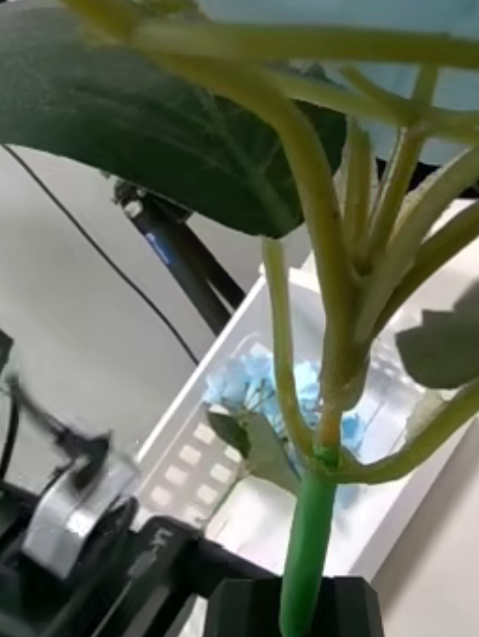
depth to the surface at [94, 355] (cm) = 221
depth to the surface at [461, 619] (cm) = 50
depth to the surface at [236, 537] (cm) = 74
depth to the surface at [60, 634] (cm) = 32
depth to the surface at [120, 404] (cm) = 227
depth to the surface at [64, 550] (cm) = 31
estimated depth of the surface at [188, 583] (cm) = 36
